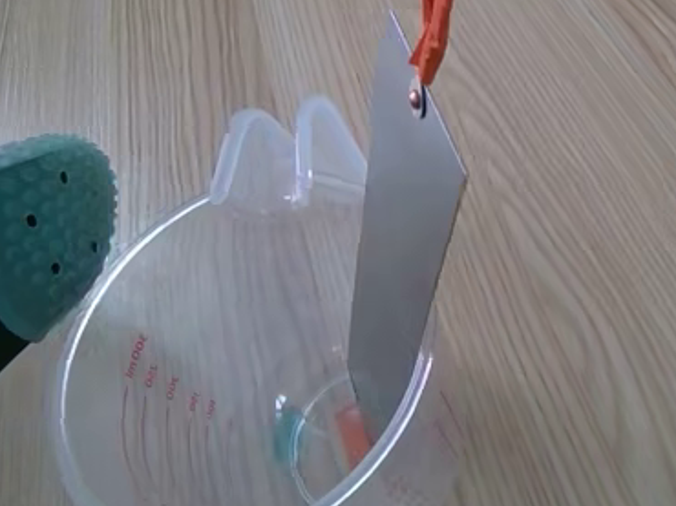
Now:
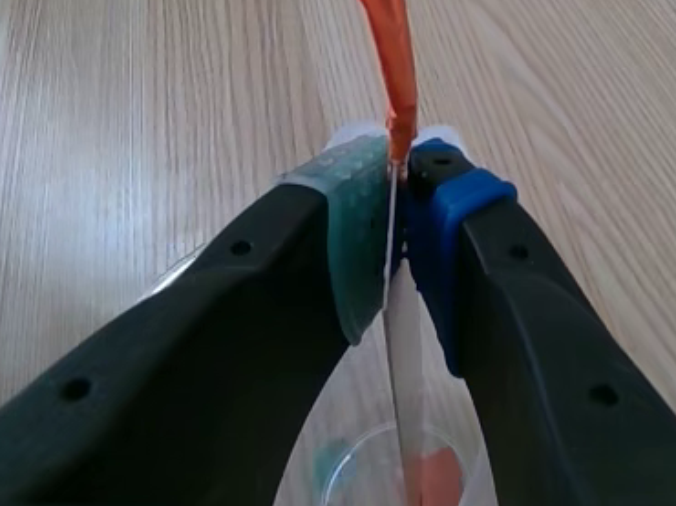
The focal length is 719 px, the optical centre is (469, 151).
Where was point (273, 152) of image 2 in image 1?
hidden
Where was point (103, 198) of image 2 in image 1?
hidden
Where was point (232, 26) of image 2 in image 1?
[192, 30]
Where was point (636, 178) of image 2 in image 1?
[553, 154]
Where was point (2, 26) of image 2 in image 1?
out of view
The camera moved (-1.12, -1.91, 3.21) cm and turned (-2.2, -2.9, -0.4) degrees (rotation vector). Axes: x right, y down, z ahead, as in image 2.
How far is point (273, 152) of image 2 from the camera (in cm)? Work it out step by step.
In image 1: hidden, so can't triangulate
Depth by eye ≈ 30.2 cm
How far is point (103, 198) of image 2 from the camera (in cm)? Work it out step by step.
In image 1: hidden, so can't triangulate
Depth by eye ≈ 31.1 cm
